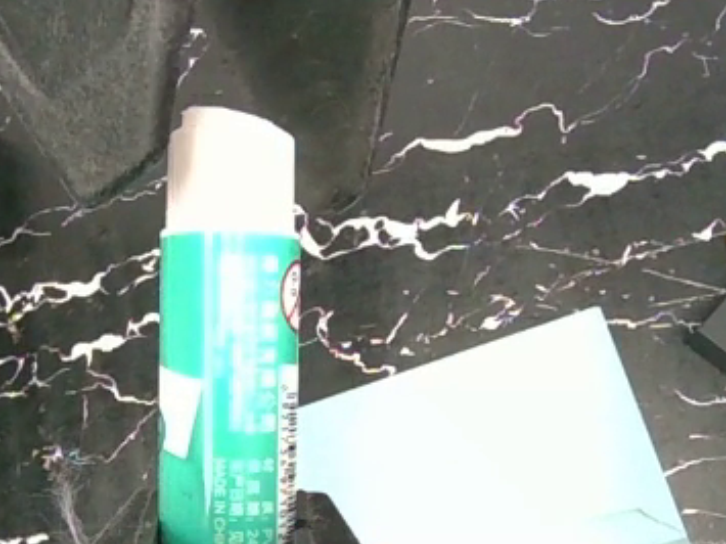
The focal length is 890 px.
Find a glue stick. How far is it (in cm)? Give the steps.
Pixel: (225, 250)
Endpoints: (161, 393), (296, 394)
Size in pixels = sqrt((296 - 161)^2 + (394 - 393)^2) = 135 px
Physical size: about 1.8 cm
Depth = focal length * physical size / size in pixels = 890 * 1.8 / 135 = 11.9 cm
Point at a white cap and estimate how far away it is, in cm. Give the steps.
Pixel: (232, 150)
Endpoints: (168, 169), (293, 169)
Size in pixels = 293 - 168 = 125 px
Physical size: about 1.7 cm
Depth = focal length * physical size / size in pixels = 890 * 1.7 / 125 = 12.1 cm
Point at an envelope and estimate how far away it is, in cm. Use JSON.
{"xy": [479, 457], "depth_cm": 41.3}
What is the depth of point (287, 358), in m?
0.121
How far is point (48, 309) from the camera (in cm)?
47.5
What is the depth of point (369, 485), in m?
0.422
